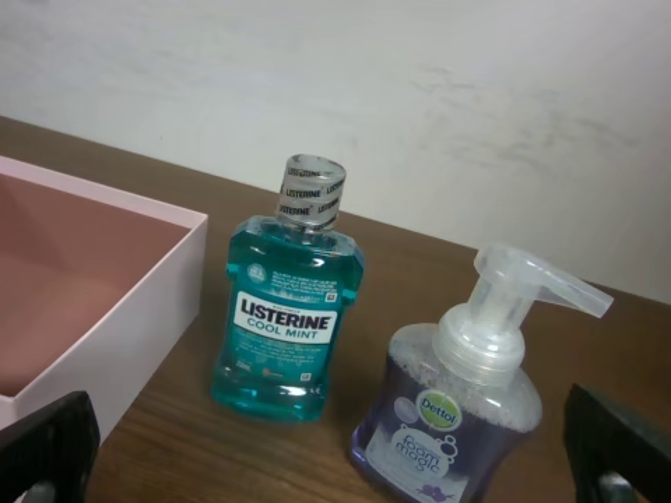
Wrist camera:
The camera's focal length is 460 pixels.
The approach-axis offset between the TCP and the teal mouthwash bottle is 14 cm.
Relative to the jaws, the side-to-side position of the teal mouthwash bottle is 1 cm to the left.
